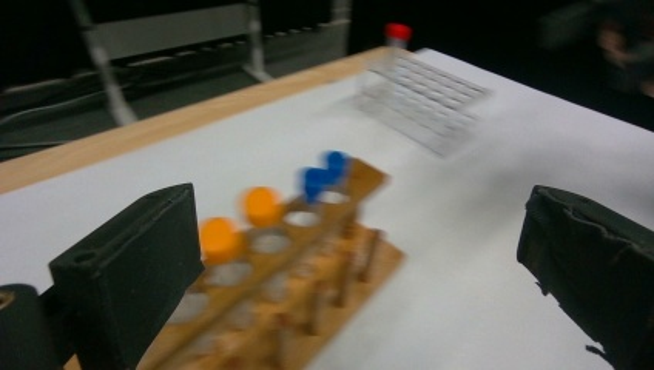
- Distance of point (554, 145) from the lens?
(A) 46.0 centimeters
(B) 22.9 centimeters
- A
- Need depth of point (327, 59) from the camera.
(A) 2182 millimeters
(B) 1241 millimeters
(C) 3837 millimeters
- A
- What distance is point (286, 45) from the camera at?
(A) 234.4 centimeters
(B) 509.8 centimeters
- A
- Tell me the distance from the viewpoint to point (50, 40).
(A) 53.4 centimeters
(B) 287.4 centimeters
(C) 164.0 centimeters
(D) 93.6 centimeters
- C
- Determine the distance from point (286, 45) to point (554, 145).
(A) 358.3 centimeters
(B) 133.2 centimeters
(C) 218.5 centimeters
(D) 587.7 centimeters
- C
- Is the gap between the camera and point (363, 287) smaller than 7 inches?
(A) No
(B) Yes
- A
